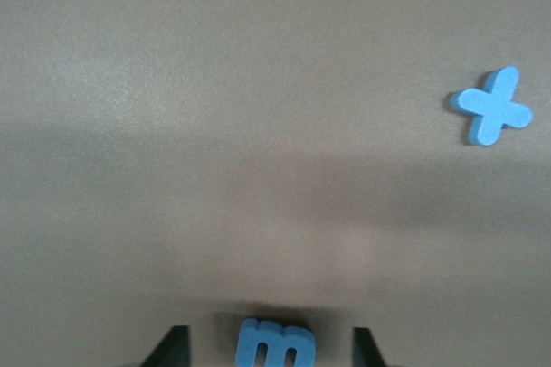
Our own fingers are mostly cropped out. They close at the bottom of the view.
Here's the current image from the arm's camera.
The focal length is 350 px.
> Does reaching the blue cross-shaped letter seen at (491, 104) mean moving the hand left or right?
right
